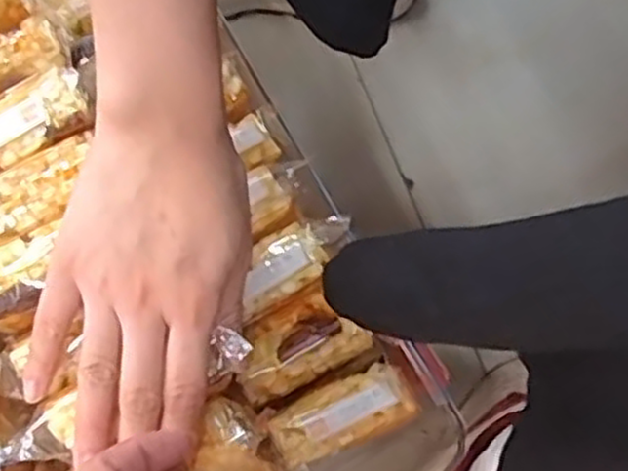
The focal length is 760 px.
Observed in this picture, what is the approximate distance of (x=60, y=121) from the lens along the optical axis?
1.167ft

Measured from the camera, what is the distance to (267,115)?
42.8 cm

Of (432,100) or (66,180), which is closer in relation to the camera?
(66,180)

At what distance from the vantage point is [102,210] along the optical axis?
0.31m

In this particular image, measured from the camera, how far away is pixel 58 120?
1.167 feet

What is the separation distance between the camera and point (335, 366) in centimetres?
41.1

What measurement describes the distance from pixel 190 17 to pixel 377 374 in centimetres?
20.7

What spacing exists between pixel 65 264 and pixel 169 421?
0.08m

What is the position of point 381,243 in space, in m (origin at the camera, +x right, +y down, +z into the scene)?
(0.032, 0.004, 0.369)

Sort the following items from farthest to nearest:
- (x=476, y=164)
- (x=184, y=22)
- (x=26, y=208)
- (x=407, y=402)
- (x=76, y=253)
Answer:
(x=476, y=164)
(x=407, y=402)
(x=26, y=208)
(x=76, y=253)
(x=184, y=22)

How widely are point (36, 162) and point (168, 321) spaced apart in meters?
0.10

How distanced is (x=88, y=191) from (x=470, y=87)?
32.4 cm

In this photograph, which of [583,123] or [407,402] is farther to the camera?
[583,123]

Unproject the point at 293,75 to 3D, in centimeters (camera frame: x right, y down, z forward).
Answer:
(-1.5, -11.3, 53.9)

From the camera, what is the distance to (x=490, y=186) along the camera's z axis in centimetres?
53.6

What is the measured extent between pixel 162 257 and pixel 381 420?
0.15 meters

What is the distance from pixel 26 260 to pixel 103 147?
6.9cm

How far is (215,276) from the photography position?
1.042 ft

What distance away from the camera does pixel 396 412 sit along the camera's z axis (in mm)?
398

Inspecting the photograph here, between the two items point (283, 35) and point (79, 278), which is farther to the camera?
point (283, 35)

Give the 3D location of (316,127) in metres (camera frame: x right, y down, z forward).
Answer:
(0.001, -0.074, 0.525)

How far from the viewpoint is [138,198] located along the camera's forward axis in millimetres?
307

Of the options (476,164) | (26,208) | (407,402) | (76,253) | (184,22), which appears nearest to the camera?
(184,22)
